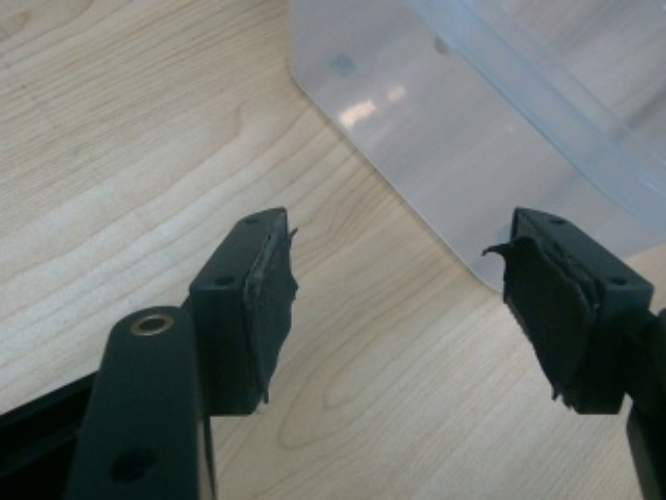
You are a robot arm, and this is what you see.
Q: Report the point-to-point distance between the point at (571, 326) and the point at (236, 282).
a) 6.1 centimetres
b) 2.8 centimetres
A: a) 6.1 centimetres
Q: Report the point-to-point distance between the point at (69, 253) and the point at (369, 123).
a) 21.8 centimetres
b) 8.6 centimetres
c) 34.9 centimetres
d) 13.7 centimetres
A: d) 13.7 centimetres
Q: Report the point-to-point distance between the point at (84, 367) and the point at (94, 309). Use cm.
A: 2.2 centimetres.
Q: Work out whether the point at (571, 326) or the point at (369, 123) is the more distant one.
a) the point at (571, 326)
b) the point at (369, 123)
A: b) the point at (369, 123)
